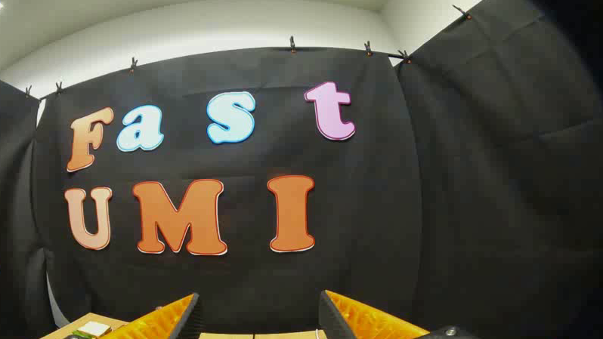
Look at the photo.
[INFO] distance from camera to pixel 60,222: 23.9 in
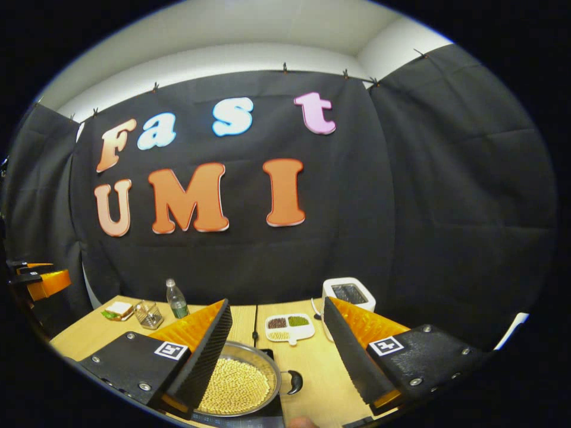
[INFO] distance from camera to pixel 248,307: 25.4 in
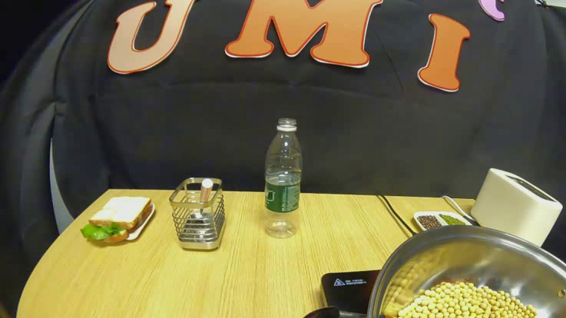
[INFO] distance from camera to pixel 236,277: 12.8 in
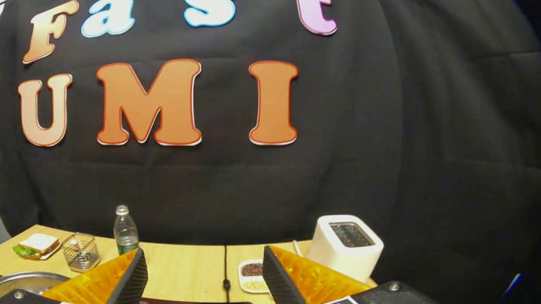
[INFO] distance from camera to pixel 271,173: 29.3 in
